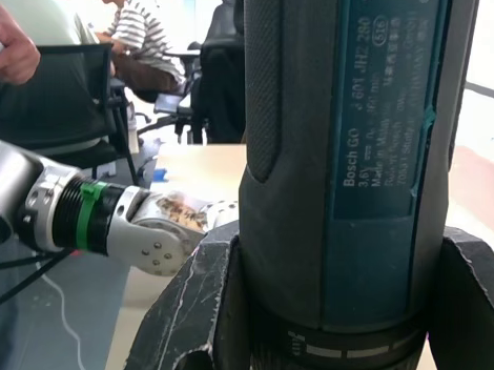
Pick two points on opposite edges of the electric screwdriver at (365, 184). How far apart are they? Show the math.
Real span ≈ 3.4 cm
Edges: (242, 182), (447, 186)
Span in the image = √((447 - 242)² + (186 - 182)²) = 205 px
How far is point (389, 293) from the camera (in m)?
0.07
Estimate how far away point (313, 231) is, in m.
0.06
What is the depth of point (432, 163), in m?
0.06
